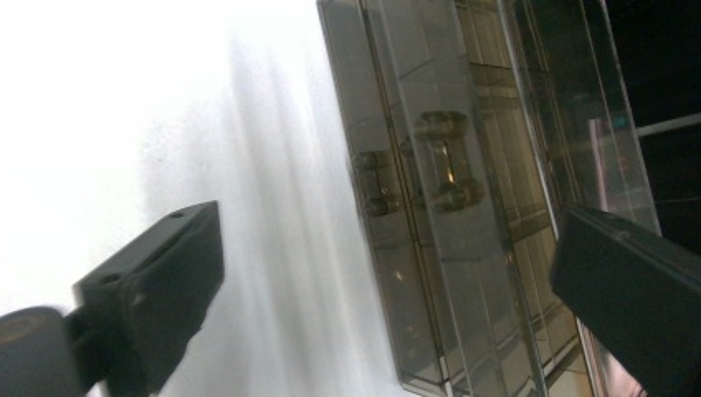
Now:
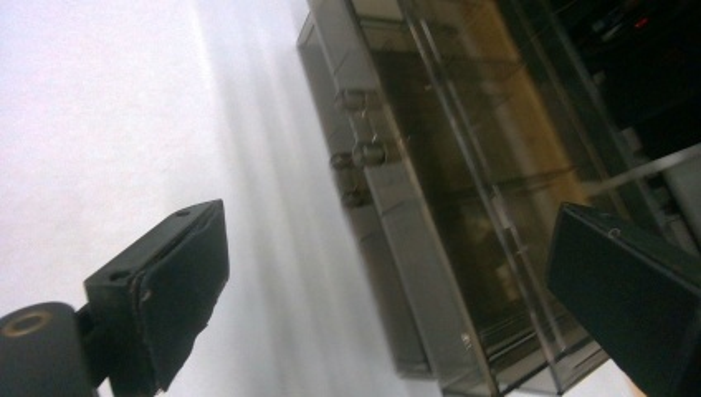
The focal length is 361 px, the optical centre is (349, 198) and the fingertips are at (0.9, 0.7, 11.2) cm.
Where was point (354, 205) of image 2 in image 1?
[378, 215]
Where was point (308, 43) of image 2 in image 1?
[336, 1]
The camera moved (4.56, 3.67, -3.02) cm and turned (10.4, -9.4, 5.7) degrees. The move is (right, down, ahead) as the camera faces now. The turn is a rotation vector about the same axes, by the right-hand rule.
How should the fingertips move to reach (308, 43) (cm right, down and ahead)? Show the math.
In image 1: (336, 1)
Lens distortion: small
Corrected for the turn = (336, 1) rotated by (-10.4, 9.4, -5.7) degrees = (379, 78)
Shift in x = 379 − 308 = 71 px
Pixels from centre = 379 − 349 = 30 px
Depth = (focal length × move right − pixels from centre × move ahead) ÷ shift = (361 × 4.56 − 30 × (-3.02)) ÷ 71 = (1646.16 − (-90.6)) ÷ 71 = 1736.76 ÷ 71 = 24.5 cm
Right of the camera = (x − centre x) × depth ÷ focal length = (308 − 349) × 24.5 ÷ 361 = -2.8 cm
Down from the camera = (y − centre y) × depth ÷ focal length = (43 − 198) × 24.5 ÷ 361 = -10.5 cm
From the fingertips = (right, down, depth) − fingertips = (-2.8, -10.5, 24.5) − (0.9, 0.7, 11.2) = (-3.7, -11.2, 13.3) cm
Between the fingers? no
